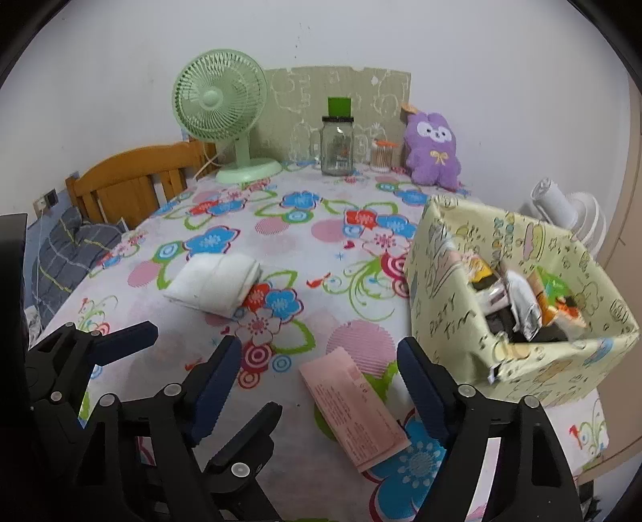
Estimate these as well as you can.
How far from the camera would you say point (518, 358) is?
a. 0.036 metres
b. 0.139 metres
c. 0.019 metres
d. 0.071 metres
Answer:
d
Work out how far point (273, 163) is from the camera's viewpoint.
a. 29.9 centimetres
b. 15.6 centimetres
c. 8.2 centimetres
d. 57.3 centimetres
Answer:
d
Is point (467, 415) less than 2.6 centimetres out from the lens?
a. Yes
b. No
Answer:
b
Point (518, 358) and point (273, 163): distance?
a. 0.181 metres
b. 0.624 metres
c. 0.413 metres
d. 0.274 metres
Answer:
b
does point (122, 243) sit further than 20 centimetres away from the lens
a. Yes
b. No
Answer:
a
